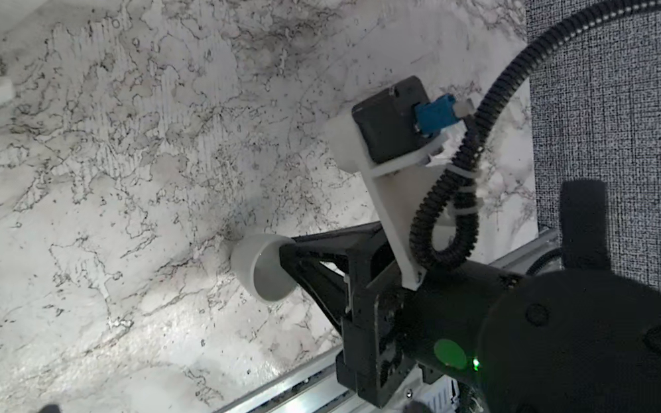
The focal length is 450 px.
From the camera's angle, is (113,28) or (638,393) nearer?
(638,393)

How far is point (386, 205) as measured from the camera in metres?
0.22

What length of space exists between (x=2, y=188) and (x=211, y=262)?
5.73 inches

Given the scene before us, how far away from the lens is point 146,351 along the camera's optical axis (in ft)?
0.90

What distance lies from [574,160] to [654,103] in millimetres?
117

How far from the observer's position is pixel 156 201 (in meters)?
0.28

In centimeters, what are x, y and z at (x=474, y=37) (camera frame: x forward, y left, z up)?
(60.0, -17.1, 20.0)

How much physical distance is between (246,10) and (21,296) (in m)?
0.24

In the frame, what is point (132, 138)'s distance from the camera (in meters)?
0.26

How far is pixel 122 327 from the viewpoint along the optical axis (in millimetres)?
262

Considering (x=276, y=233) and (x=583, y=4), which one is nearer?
(x=276, y=233)

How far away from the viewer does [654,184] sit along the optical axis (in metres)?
0.74

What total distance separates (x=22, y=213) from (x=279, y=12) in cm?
24.1

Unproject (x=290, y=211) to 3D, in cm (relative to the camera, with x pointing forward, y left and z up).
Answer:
(36.8, 3.6, -0.4)

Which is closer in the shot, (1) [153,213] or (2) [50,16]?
(2) [50,16]

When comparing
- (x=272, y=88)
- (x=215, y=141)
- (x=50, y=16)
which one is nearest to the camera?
(x=50, y=16)

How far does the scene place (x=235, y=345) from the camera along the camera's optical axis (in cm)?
33.0

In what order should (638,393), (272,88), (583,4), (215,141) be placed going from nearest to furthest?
(638,393) < (215,141) < (272,88) < (583,4)

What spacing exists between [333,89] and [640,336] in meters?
0.30

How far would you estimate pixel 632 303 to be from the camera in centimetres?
14.8

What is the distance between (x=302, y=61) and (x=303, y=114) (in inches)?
1.65

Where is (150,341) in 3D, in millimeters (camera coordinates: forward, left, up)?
(277, 118, -83)

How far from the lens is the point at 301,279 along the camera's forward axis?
1.004 feet
